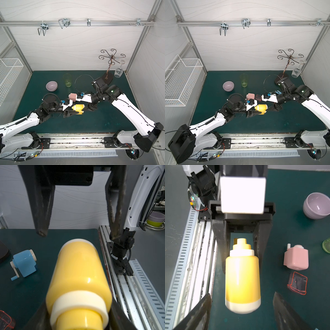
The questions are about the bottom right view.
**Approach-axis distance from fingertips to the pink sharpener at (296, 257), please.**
It's 0.205 m.

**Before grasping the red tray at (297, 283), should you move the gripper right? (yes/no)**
Yes

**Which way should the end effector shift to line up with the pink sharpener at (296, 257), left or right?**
Right, judging by the image.

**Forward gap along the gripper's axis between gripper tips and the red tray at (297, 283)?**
0.201 m or so.

